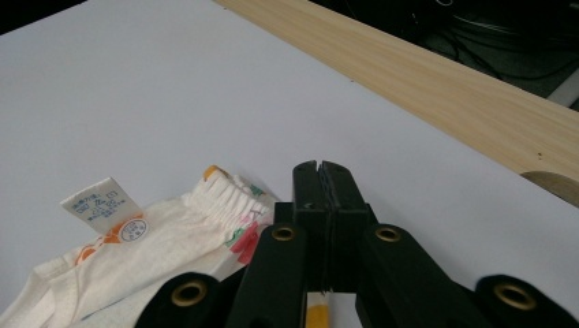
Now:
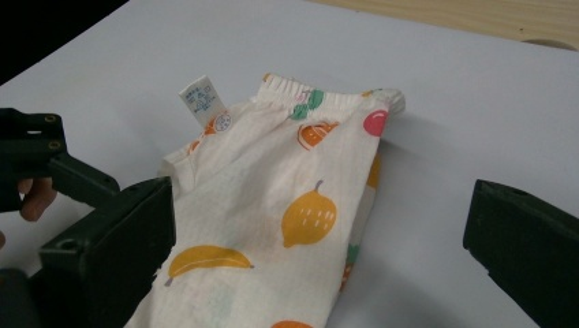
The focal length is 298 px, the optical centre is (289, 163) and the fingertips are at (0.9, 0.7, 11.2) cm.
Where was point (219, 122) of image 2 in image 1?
[128, 229]
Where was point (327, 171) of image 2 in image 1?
out of view
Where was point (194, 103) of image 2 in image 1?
[88, 211]
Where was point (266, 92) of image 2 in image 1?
[204, 197]
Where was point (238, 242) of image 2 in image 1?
out of view
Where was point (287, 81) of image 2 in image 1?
[234, 189]
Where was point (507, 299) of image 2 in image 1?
out of view
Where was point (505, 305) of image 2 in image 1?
out of view
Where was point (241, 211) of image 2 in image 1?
out of view
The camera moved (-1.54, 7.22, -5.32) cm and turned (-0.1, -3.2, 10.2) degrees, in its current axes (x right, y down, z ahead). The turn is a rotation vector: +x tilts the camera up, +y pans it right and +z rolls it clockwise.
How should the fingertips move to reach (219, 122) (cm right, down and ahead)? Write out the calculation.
Match in image 1: (128, 229)
Lens distortion: small
With the camera's turn undone = (128, 229) rotated by (0.1, 3.2, -10.2) degrees = (162, 252)
Shift in y = 252 - 122 = 130 px
Pixels from centre = 252 - 163 = 89 px
Depth = (focal length * move down - pixels from centre * move ahead) / shift = (298 * 7.22 - 89 * (-5.32)) / 130 = (2151.56 - (-473.48)) / 130 = 2625.04 / 130 = 20.2 cm
Right of the camera = (x - centre x) * depth / focal length = (219 - 289) * 20.2 / 298 = -4.7 cm
Down from the camera = (y - centre y) * depth / focal length = (122 - 163) * 20.2 / 298 = -2.8 cm
From the fingertips = (right, down, depth) - fingertips = (-4.7, -2.8, 20.2) - (0.9, 0.7, 11.2) = (-5.6, -3.5, 9.0) cm
Between the fingers? no
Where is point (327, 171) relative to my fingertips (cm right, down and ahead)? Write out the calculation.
Match in image 1: out of view, so can't triangulate
Depth ≈ 15.4 cm
Right of the camera = (x - centre x) * depth / focal length = (327 - 289) * 15.4 / 298 = 2.0 cm
Down from the camera = (y - centre y) * depth / focal length = (171 - 163) * 15.4 / 298 = 0.4 cm
From the fingertips = (right, down, depth) - fingertips = (2.0, 0.4, 15.4) - (0.9, 0.7, 11.2) = (1.1, -0.3, 4.2) cm
Between the fingers? no
